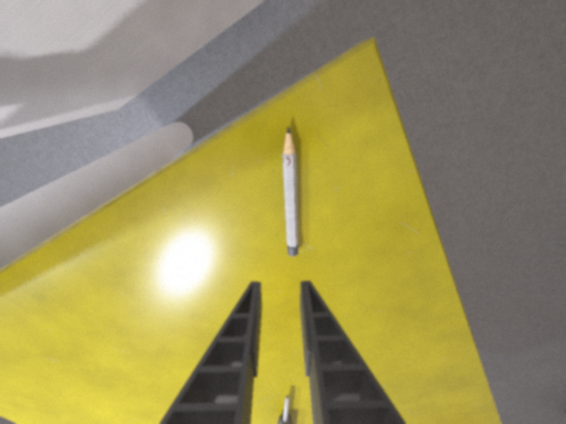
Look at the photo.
In this image, the screwdriver at column 285, row 417 is behind the pencil at column 291, row 194 by roughly fourteen centimetres.
In this image, point column 561, row 307 is behind point column 421, row 118 by roughly forty-five centimetres.
In this image, point column 96, row 44 is behind point column 182, row 264 by roughly eighteen centimetres.
